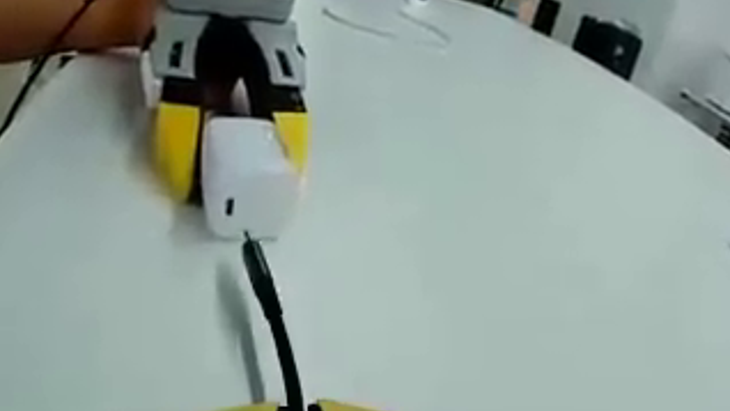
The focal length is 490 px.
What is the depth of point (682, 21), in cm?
199.5
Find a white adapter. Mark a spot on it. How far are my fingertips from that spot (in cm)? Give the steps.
Where the fingertips would meet: pixel (337, 395), depth ≈ 12.8 cm
White adapter: pixel (249, 175), depth ≈ 19.0 cm
Ahead = object depth - fingertip depth = 19.0 - 12.8 = 6.2 cm
Right of the fingertips ≈ -3.0 cm
Down from the fingertips ≈ -6.4 cm
Straight-line distance = sqrt(ahead^2 + right^2 + down^2) = sqrt(6.2^2 + (-3.0)^2 + (-6.4)^2) = 9.4 cm
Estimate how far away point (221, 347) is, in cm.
15.3
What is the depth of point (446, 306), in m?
0.192
